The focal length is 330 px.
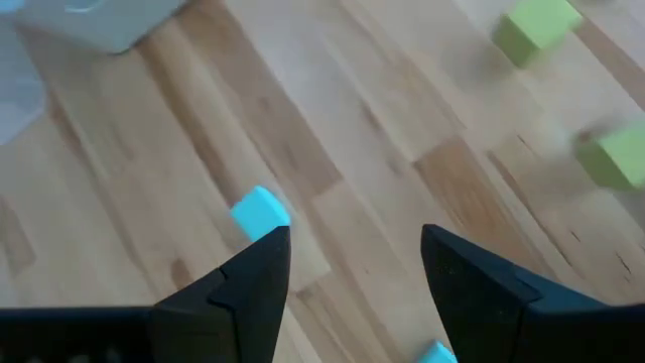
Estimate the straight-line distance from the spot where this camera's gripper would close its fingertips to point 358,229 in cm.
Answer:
13.5

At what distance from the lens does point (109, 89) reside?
289 mm

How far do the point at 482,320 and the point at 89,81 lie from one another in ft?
1.174

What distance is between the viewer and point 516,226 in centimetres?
22.3

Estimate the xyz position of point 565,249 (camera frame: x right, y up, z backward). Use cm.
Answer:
(15.8, -4.5, -21.6)

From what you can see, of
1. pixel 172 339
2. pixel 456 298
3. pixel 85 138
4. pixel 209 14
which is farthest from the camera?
pixel 85 138

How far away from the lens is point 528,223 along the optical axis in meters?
0.221

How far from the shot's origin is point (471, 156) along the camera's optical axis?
22.9 centimetres

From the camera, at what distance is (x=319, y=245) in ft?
0.810

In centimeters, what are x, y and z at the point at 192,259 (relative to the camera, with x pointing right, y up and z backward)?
(-11.1, -6.4, -26.7)

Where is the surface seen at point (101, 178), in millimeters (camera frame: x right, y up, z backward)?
(-202, 2, -287)

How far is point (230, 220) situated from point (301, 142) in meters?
0.085

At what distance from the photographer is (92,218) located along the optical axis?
0.942 feet

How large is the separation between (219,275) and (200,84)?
23.9cm

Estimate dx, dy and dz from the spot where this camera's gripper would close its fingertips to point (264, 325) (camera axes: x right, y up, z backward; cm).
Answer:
(-2.6, -1.6, 3.1)

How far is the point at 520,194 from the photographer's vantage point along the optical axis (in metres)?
0.222

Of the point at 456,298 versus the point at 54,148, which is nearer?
the point at 456,298

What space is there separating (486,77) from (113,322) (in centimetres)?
25.1

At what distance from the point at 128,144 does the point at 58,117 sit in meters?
0.081

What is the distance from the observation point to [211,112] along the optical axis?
26.8 cm

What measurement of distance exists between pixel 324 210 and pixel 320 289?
2.36 inches

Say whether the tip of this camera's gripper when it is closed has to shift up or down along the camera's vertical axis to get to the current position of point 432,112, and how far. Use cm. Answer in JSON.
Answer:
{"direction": "up", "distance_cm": 6.8}

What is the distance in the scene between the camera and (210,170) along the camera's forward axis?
26.6cm

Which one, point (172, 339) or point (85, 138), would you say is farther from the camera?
point (85, 138)

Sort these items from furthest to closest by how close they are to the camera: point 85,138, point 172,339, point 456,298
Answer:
point 85,138, point 456,298, point 172,339

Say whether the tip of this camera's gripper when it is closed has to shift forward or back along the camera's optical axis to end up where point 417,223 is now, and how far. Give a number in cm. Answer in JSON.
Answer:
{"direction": "forward", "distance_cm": 12.5}

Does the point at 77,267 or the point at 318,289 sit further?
the point at 77,267
